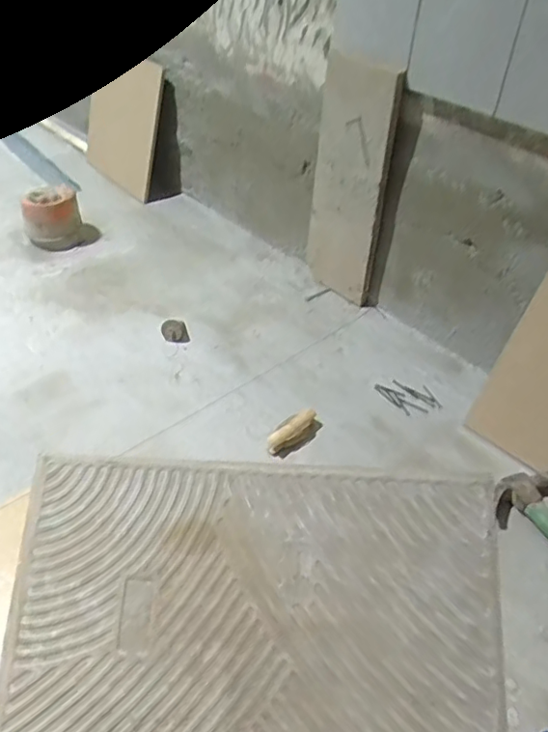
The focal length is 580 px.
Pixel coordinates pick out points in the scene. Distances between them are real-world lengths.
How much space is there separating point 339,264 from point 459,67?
38.2 cm

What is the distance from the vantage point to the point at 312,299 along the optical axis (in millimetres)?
1136

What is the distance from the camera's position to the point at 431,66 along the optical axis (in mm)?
836

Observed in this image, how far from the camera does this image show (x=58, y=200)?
3.765 feet

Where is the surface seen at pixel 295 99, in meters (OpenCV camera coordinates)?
(0.039, -0.472, 1.031)

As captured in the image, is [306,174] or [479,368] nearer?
[479,368]

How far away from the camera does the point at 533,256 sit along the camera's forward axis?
836 millimetres

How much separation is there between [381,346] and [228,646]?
0.747 meters

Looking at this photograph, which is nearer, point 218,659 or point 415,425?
point 218,659

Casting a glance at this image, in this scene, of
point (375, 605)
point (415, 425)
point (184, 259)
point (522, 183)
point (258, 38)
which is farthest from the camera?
point (184, 259)

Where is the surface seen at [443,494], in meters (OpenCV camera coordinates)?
(0.105, 0.080, 0.361)

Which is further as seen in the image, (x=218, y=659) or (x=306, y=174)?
(x=306, y=174)

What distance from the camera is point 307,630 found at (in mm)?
345

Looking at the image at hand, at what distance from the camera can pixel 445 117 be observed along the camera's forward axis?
32.93 inches

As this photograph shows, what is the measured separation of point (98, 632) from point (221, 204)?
1.091m

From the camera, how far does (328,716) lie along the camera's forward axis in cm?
32.9

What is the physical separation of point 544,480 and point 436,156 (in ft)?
1.623

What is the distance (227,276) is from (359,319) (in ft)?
0.919

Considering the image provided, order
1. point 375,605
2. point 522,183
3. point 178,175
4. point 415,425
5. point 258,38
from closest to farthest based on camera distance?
point 375,605
point 522,183
point 415,425
point 258,38
point 178,175

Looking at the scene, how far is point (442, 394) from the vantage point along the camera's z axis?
3.091ft

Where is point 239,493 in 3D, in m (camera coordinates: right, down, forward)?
(-0.022, 0.082, 0.373)

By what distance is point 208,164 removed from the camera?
1276 mm

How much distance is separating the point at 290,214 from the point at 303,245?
0.065 m
